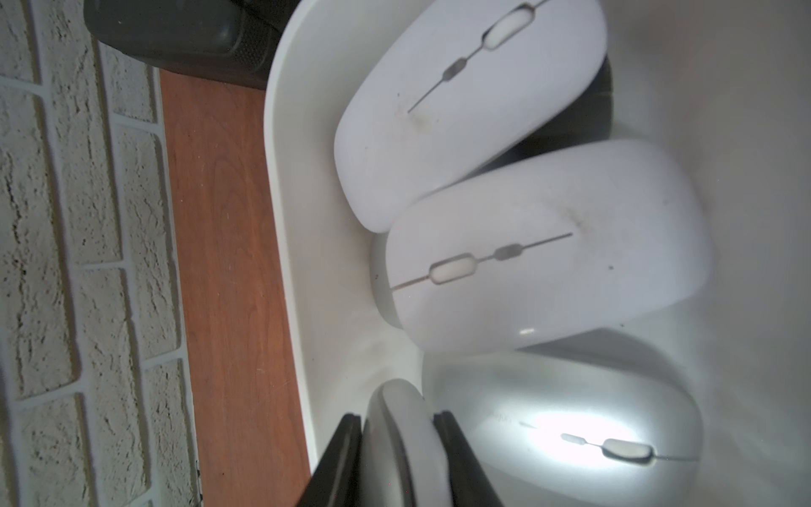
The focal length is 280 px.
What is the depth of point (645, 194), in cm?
8.9
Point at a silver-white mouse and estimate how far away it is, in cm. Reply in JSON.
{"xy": [581, 432], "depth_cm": 11.2}
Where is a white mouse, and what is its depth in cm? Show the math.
Location: (564, 243)
Edges: (523, 160), (568, 335)
Apparent size = √((568 - 523)² + (335 - 160)²) = 181 px
Physical size ≈ 5.7 cm
Distance = focal length × physical size / apparent size = 280 × 5.7 / 181 = 8.8 cm
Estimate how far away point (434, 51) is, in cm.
10.6
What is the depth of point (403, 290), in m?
0.111
